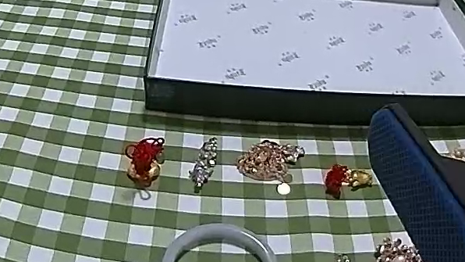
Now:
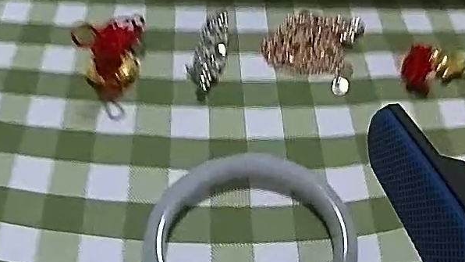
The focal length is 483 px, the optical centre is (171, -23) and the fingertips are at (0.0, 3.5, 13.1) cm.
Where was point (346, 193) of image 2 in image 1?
[277, 250]
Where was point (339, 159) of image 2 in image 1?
[276, 231]
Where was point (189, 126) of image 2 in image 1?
[188, 206]
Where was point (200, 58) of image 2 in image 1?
[197, 166]
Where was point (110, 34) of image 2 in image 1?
[143, 149]
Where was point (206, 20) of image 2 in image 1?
[203, 143]
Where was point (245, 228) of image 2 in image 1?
out of view
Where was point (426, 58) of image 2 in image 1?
[342, 173]
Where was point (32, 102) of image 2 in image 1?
[93, 187]
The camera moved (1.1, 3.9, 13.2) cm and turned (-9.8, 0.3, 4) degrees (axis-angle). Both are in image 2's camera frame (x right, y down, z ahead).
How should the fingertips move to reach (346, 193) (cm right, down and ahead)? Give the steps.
Same point in image 1: (277, 250)
Lens distortion: too large to triangulate
Depth ~ 15.4 cm
Right of the camera ~ 6.3 cm
Down from the camera ~ 7.8 cm
From the fingertips = (right, down, depth) - fingertips = (6.3, 7.8, 15.4) - (0.0, 3.5, 13.1) = (6.3, 4.3, 2.3) cm
Would closing now pinch that exact spot? no
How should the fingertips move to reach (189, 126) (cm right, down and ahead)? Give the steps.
Same point in image 1: (188, 206)
Lens distortion: too large to triangulate
Depth ~ 18.1 cm
Right of the camera ~ 0.7 cm
Down from the camera ~ 5.8 cm
From the fingertips = (right, down, depth) - fingertips = (0.7, 5.8, 18.1) - (0.0, 3.5, 13.1) = (0.7, 2.3, 5.0) cm
Would closing now pinch that exact spot? no
